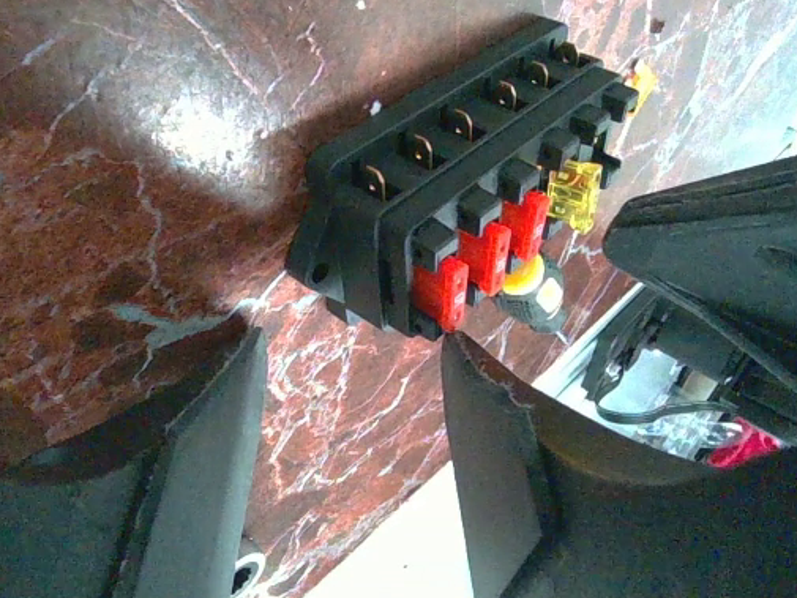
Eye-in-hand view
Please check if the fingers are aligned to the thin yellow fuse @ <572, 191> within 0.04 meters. no
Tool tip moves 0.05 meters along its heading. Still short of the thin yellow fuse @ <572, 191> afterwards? no
